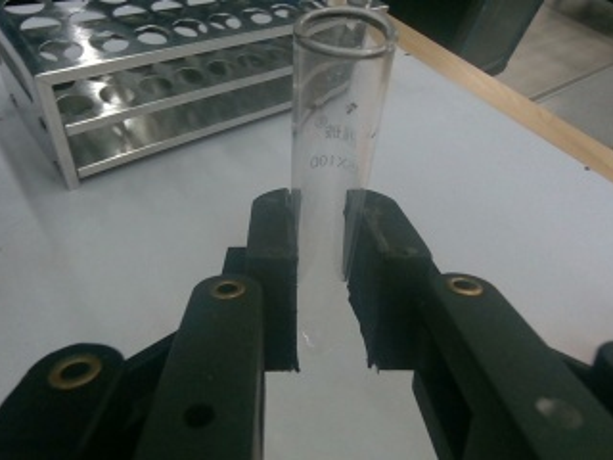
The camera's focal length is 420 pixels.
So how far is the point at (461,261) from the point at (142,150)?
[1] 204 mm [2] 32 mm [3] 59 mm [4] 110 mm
[1]

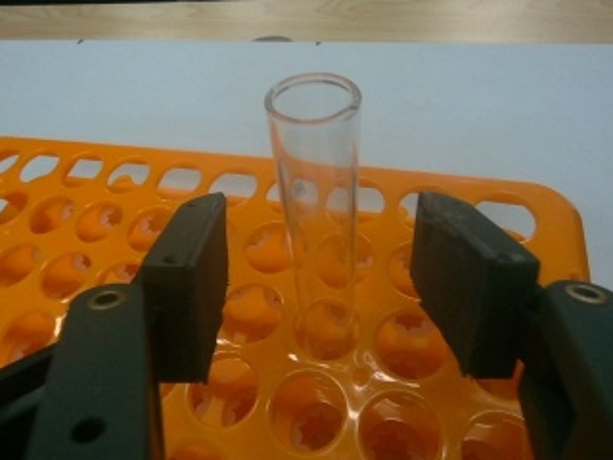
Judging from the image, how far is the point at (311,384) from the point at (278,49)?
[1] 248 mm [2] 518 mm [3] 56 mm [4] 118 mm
[1]

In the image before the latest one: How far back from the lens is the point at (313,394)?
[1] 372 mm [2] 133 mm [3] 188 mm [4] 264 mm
[3]

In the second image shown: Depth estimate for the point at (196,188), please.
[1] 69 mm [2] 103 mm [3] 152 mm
[3]

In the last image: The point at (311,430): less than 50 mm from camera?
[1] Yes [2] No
[2]

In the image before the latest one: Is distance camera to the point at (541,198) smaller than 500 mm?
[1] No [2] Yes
[2]

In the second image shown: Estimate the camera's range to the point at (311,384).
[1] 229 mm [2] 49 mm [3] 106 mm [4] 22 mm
[3]

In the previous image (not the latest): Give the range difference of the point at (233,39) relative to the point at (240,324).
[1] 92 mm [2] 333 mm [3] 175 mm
[3]

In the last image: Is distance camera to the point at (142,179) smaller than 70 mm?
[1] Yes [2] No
[2]

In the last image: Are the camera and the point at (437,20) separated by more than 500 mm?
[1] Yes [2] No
[2]

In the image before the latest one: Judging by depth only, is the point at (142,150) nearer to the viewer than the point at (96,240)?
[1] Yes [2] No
[2]

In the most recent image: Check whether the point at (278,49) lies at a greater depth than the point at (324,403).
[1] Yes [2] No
[1]

